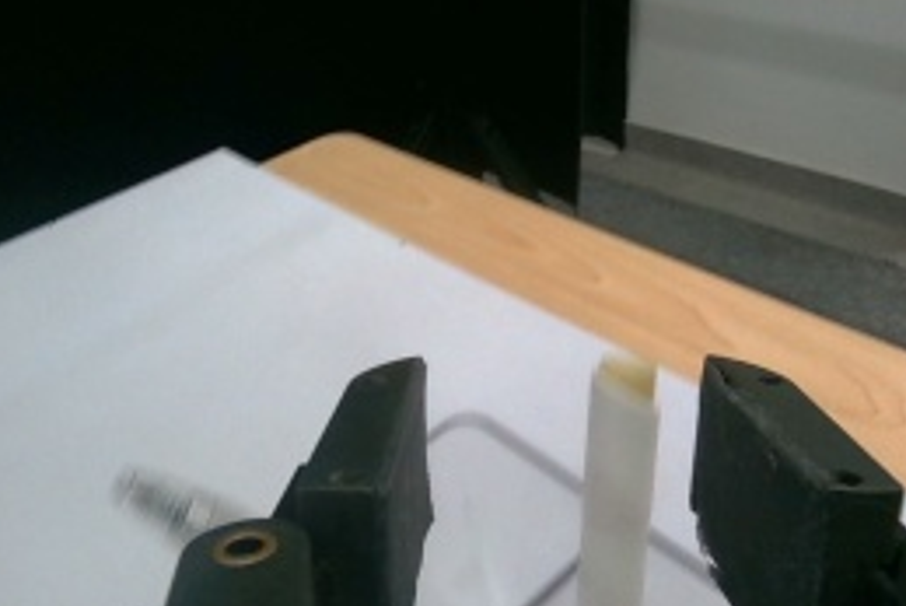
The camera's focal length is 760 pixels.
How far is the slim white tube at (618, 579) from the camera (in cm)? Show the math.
Physical size ≈ 1.2 cm
Opposite edges: (577, 576), (643, 581)
Apparent size = √((643 − 577)² + (581 − 576)²) = 66 px
Depth = focal length × physical size / apparent size = 760 × 1.2 / 66 = 13.8 cm
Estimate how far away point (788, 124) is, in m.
1.580
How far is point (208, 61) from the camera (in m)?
0.952
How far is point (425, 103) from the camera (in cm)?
134.3
